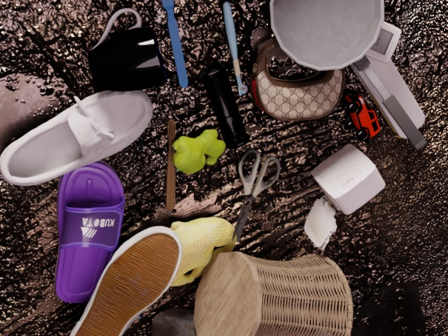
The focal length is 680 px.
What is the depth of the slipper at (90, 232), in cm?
110.3
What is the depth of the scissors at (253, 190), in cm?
119.1
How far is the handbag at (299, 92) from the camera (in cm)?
110.9
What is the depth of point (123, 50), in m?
0.942
